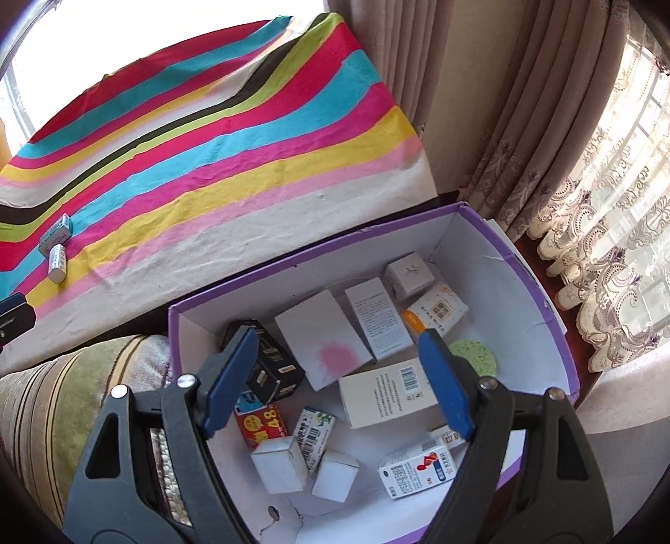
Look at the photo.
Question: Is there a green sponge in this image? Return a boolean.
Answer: true

